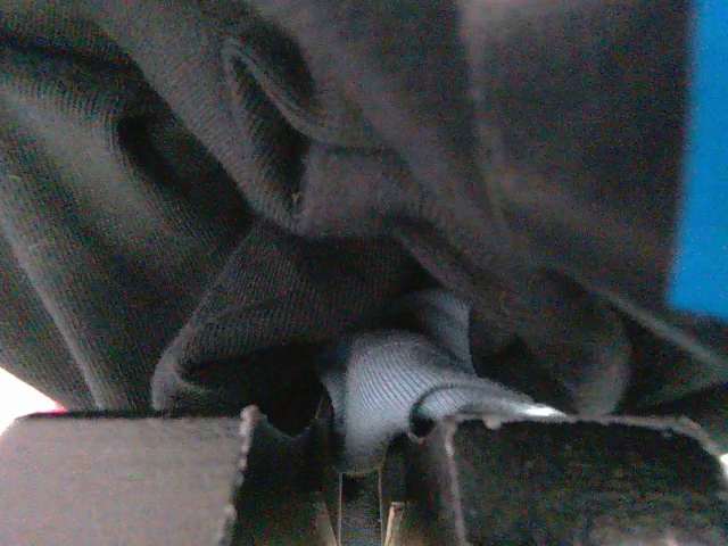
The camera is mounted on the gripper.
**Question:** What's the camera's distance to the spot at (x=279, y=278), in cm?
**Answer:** ~8.7 centimetres.

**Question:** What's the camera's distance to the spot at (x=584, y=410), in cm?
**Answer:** ~10.0 centimetres.

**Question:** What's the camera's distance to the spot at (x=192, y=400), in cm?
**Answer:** ~7.7 centimetres.

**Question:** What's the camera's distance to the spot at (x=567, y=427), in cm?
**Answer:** ~4.1 centimetres.

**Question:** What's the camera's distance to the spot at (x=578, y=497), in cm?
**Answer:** ~3.8 centimetres.

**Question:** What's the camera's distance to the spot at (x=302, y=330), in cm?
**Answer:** ~8.7 centimetres.

